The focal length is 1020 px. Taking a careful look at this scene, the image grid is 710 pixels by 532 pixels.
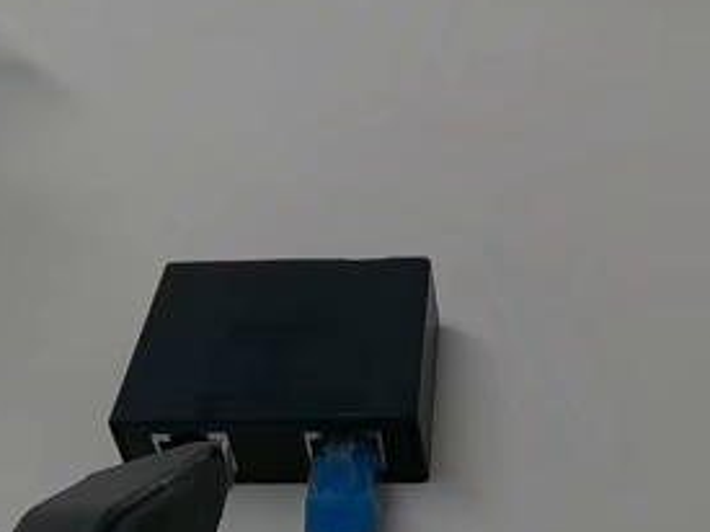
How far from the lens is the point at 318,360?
0.183m

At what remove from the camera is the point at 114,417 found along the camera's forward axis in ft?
0.582

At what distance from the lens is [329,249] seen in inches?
9.31

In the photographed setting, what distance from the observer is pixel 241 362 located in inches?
7.26

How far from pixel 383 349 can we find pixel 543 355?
0.126 ft

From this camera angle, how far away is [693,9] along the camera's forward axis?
318 mm

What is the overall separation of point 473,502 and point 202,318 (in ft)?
0.200

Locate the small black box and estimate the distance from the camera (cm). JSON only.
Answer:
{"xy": [287, 347], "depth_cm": 18.6}

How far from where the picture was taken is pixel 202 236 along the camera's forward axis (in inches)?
9.74

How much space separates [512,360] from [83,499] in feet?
0.438

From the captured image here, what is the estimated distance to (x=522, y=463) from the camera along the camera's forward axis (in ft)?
0.597

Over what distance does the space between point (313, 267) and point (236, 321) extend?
1.9 centimetres

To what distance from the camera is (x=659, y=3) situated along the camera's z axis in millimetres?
323

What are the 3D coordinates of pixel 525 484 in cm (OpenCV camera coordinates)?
(3.0, 3.9, 17.8)

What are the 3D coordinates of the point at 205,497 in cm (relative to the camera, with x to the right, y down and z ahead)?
(-1.4, 2.2, 9.6)
